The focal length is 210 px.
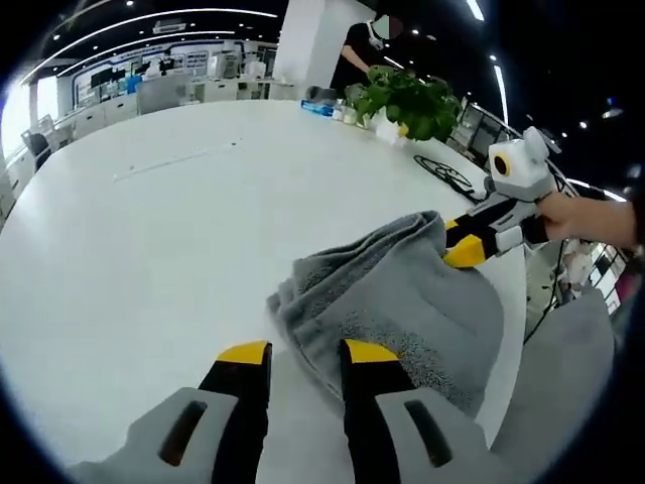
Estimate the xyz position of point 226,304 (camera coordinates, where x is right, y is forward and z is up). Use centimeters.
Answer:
(-6.7, 14.6, -4.3)

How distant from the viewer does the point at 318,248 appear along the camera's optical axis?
0.687 ft

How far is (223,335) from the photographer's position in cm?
12.9

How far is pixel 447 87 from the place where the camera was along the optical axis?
45.1cm

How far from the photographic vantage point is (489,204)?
198mm

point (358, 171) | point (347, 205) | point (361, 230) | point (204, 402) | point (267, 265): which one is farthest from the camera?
point (358, 171)

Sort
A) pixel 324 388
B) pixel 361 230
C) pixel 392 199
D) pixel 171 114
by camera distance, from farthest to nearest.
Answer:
pixel 171 114, pixel 392 199, pixel 361 230, pixel 324 388

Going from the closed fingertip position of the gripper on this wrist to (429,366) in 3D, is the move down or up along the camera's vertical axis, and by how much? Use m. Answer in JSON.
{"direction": "down", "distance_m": 0.029}

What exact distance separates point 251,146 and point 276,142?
2.40 inches

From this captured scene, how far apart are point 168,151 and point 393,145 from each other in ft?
2.141

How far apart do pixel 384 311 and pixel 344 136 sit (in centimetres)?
54.0

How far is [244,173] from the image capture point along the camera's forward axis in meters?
0.283

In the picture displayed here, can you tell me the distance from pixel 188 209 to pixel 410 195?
0.361 m

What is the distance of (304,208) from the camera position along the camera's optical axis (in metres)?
0.253

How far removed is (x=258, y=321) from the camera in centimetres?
14.3

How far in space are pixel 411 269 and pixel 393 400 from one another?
0.416ft

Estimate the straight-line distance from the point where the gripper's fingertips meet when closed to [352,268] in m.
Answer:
0.051

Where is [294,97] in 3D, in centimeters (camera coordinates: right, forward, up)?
(-30.3, 253.6, 215.1)

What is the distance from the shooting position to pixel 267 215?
0.228 m

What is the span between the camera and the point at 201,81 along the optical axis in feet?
5.404

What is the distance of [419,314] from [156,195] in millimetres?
313

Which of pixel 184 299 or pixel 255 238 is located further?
pixel 255 238

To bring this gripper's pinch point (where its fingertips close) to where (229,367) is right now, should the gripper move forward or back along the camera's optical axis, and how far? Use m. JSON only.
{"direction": "back", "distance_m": 0.049}

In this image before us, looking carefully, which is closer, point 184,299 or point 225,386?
point 225,386

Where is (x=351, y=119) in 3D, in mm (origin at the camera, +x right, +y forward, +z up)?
(131, 682, 467)

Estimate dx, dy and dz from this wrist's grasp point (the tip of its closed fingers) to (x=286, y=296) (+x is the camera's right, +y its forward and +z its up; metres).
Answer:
(-0.018, 0.025, 0.014)

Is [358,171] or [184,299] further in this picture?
[358,171]
